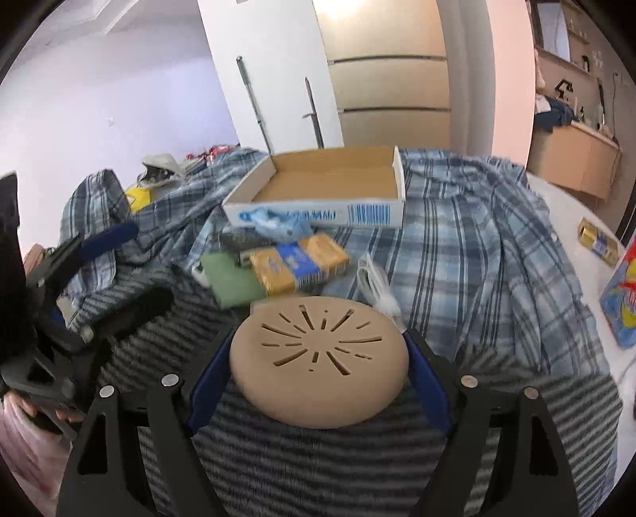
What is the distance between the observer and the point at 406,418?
112mm

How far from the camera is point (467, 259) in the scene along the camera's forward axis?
22.9 cm

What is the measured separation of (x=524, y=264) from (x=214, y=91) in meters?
3.885

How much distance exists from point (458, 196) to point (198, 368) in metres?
0.359

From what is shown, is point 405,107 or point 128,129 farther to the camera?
point 128,129

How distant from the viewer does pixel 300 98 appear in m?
1.382

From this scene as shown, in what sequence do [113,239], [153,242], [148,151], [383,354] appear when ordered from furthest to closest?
1. [148,151]
2. [153,242]
3. [113,239]
4. [383,354]

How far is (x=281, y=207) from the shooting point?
29.3cm

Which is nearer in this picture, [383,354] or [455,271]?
[383,354]

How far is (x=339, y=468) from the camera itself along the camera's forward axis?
102 millimetres

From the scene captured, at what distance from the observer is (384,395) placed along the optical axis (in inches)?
3.13

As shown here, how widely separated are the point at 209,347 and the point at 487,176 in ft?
1.231

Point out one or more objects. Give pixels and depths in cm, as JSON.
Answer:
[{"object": "tan round disc", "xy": [318, 358], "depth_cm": 9.4}, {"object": "striped cloth", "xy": [318, 457], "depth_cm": 11.0}]

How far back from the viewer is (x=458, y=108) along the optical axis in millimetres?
1135

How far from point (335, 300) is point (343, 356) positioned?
0.035 m

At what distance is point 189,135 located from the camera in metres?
2.546

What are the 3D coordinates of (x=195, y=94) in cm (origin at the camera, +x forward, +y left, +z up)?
(238.8, 163.1, 230.5)

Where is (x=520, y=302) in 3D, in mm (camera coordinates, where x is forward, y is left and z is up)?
(158, -180, -32)
